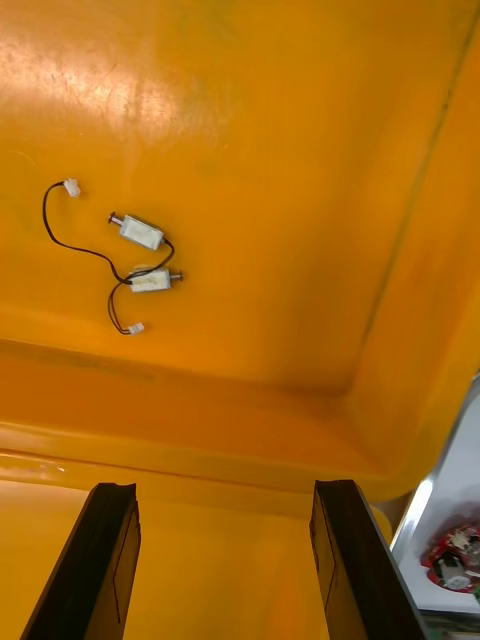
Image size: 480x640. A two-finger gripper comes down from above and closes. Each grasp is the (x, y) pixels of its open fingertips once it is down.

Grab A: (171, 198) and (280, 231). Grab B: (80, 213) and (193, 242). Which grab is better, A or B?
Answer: B

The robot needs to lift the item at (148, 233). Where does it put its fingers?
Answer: [[124, 257], [149, 199]]

